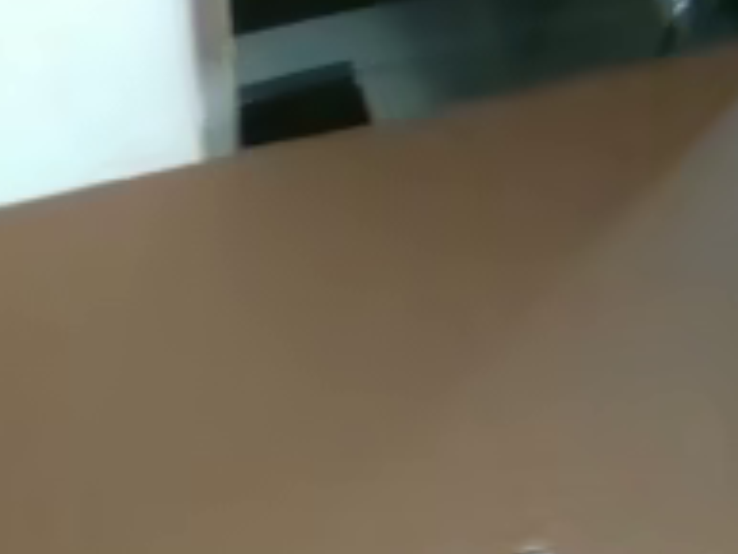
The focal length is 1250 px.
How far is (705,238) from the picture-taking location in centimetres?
78.8

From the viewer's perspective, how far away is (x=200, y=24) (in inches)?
27.37

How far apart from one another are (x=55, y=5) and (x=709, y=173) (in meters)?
0.401

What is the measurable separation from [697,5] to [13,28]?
1.442 feet

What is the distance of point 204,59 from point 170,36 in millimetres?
33

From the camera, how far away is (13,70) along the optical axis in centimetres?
67.0

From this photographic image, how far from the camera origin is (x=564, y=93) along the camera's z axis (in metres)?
0.821

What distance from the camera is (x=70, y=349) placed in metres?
0.727

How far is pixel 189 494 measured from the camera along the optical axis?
0.699 meters

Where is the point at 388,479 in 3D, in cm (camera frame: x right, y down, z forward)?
(0.8, 11.4, 71.3)

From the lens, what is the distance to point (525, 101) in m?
0.816

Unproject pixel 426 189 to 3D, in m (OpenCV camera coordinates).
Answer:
(0.030, -0.052, 0.786)

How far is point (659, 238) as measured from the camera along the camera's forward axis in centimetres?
78.5

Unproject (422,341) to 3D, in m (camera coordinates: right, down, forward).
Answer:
(0.027, 0.038, 0.746)

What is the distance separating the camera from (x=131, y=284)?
74.7cm
